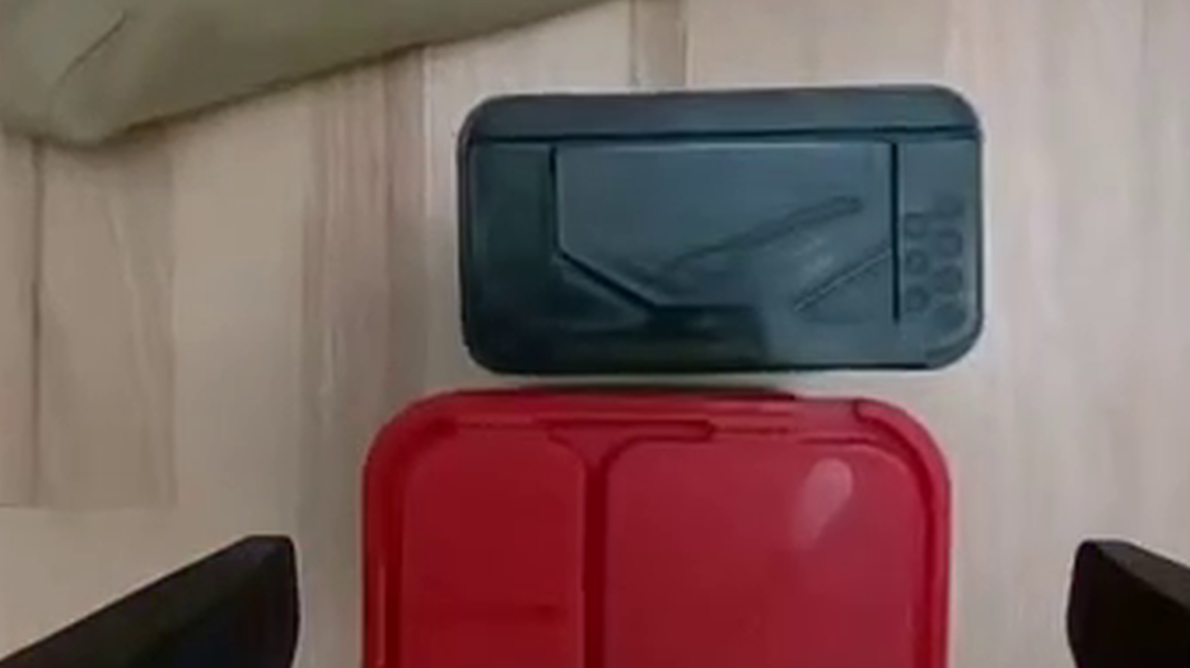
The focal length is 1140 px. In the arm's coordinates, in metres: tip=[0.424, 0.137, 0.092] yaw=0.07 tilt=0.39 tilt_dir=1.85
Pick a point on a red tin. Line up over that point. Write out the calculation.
Red tin: at (656, 596)
Going straight down, the gripper lands at: (687, 560)
Error right in the image ~ -0.003 m
Error up in the image ~ -0.004 m
Image right, in the arm's axes = (cos(yaw), sin(yaw)) = (cos(0.07), sin(0.07)) = (0.998, 0.070)
Image up, in the arm's axes = (-sin(yaw), cos(yaw)) = (-0.070, 0.998)
Move = error right * image right + error up * image up = -0.003 * (0.998, 0.070) + (-0.004) * (-0.070, 0.998) = (-0.003, -0.004) m
New position = tip + move = (0.424, 0.137) + (-0.003, -0.004) = (0.421, 0.133) m
Distance to move = sqrt((-0.003)**2 + (-0.004)**2) = 0.005 m
Lined up to begin with (within 0.02 m)? 0.005 < 0.02, so yes
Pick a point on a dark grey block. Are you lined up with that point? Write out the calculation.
Dark grey block: at (719, 225)
Going straight down, the gripper lands at: (687, 560)
Error right in the image ~ 0.004 m
Error up in the image ~ 0.036 m
Image right, in the arm's axes = (cos(yaw), sin(yaw)) = (cos(0.07), sin(0.07)) = (0.998, 0.070)
Image up, in the arm's axes = (-sin(yaw), cos(yaw)) = (-0.070, 0.998)
Move = error right * image right + error up * image up = 0.004 * (0.998, 0.070) + 0.036 * (-0.070, 0.998) = (0.001, 0.036) m
New position = tip + move = (0.424, 0.137) + (0.001, 0.036) = (0.425, 0.173) m
Distance to move = sqrt(0.001**2 + 0.036**2) = 0.036 m
Lined up (within 0.02 m)? 0.036 >= 0.02, so no
